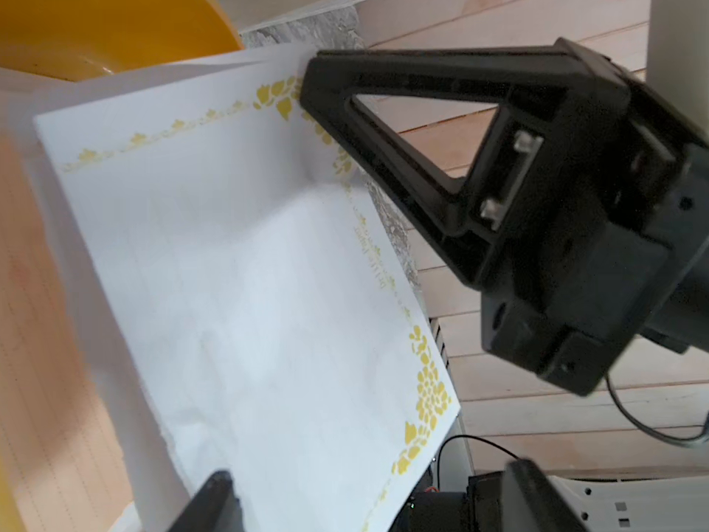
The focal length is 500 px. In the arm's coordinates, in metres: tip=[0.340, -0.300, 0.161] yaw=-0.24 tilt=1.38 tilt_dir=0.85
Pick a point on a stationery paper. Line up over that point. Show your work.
Stationery paper: pixel (260, 304)
Where the gripper would land: (164, 495)
Gap right in the image ≈ 0.006 m
Gap up in the image ≈ 0.043 m
Image right, in the arm's axes = (cos(yaw), sin(yaw)) = (cos(-0.24), sin(-0.24)) = (0.971, -0.238)
Image up, in the arm's axes = (-sin(yaw), cos(yaw)) = (0.238, 0.971)
Move = gap right * image right + gap up * image up = 0.006 * (0.971, -0.238) + 0.043 * (0.238, 0.971) = (0.016, 0.040) m
New position = tip + move = (0.340, -0.300) + (0.016, 0.040) = (0.356, -0.260) m
Length of the move = sqrt(0.016^2 + 0.040^2) = 0.043 m
Already lined up (within 0.02 m)? 0.043 >= 0.02, so no
